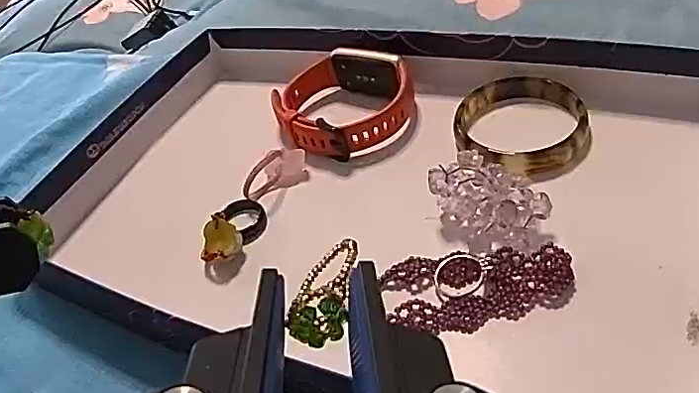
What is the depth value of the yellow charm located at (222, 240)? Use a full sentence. The camera is separated from the yellow charm located at (222, 240) by 24.5 centimetres.
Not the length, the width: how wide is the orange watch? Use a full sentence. Width-wise, the orange watch comes in at 6.5 centimetres.
